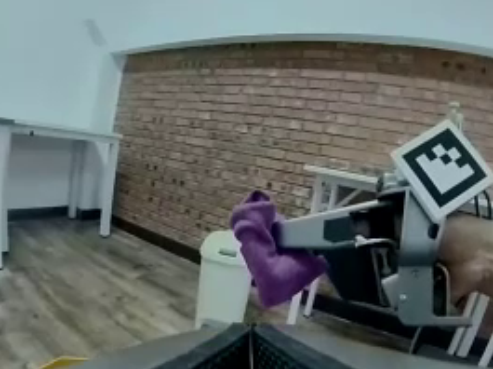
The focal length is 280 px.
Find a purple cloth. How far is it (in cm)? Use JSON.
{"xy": [278, 273], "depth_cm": 22.9}
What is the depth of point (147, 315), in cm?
113.2
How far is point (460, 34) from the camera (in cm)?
102.9
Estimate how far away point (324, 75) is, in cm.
142.3
